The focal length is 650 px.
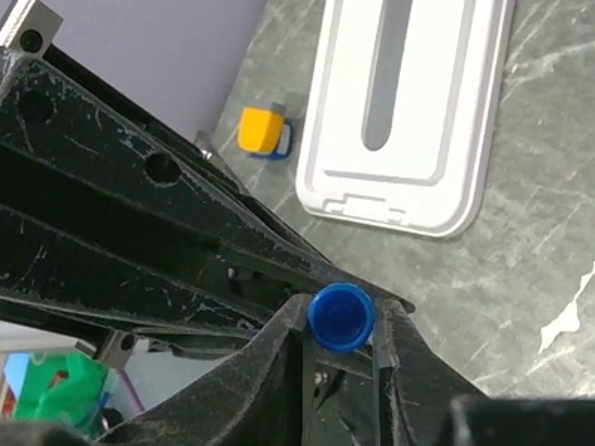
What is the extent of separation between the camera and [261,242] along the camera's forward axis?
17.9cm

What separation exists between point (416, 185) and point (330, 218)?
119 millimetres

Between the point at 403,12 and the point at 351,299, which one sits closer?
the point at 351,299

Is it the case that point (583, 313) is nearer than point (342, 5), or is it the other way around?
point (583, 313)

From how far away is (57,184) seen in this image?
0.164 m

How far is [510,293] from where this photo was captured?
433 mm

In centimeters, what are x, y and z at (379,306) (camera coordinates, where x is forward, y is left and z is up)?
(12.9, -1.7, -1.7)

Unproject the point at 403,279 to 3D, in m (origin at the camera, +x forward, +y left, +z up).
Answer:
(0.517, -0.086, -0.046)

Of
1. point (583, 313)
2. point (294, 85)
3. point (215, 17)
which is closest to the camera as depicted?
point (583, 313)

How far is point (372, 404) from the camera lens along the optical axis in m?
0.518

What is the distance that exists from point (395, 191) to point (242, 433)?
0.457 m

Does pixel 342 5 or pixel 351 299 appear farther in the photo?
pixel 342 5

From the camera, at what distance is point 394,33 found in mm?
544

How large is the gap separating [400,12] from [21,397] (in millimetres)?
556

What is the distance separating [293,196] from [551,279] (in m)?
0.305

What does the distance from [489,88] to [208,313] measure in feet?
1.141

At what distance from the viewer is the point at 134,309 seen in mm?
173

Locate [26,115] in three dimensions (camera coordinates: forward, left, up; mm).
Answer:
(155, 61, 24)

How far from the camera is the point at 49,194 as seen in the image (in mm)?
164

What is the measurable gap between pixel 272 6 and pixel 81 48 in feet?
0.679

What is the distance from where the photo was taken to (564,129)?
0.414 m

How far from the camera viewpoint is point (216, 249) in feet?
0.583

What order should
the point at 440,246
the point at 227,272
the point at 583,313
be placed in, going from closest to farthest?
the point at 227,272 → the point at 583,313 → the point at 440,246
